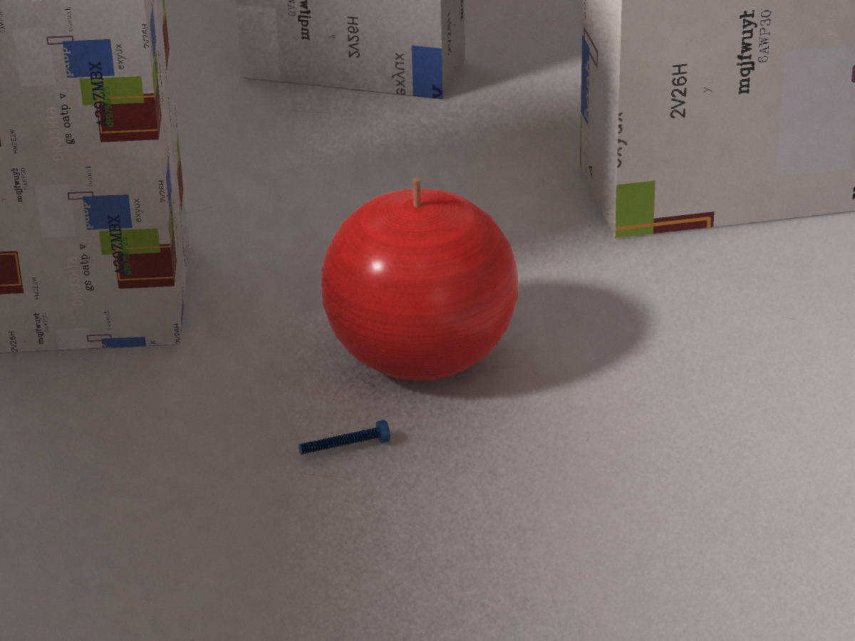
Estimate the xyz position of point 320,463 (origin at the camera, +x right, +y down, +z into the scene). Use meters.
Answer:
(-0.036, 0.048, 0.710)

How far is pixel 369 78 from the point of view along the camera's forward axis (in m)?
0.929

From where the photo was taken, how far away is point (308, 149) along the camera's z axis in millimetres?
890

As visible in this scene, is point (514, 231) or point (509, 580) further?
point (514, 231)

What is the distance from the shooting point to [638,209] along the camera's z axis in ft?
2.685

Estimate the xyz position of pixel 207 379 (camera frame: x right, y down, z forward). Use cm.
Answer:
(-7.8, 2.1, 75.2)

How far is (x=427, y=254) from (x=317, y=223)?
0.453 feet

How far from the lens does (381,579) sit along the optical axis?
65.9 centimetres

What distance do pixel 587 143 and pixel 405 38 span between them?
0.108m

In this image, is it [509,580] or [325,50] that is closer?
[509,580]

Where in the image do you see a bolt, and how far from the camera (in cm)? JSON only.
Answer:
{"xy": [348, 439], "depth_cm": 71.3}

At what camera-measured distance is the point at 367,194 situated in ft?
2.815

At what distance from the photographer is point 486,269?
71.7 centimetres

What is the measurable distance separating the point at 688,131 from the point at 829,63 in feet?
0.191

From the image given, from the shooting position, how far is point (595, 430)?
2.366 ft

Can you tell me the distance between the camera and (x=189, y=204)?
2.804 ft

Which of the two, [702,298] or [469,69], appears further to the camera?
[469,69]

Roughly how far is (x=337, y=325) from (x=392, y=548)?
9.3cm
